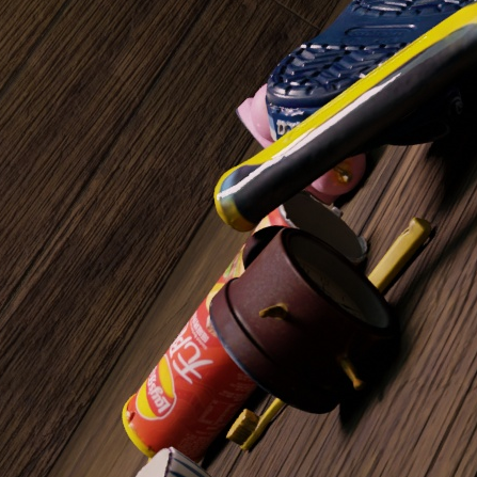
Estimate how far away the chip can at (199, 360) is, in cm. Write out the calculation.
Opposite edges: (338, 210), (140, 452)
Physical size across the line of sight ≈ 21.6 cm
Size in pixels = √((338 − 140)² + (452 − 210)²) = 313 px
Focal length ≈ 980 px
Distance = focal length × physical size ÷ size in pixels = 980 × 21.6 ÷ 313 = 67.6 cm
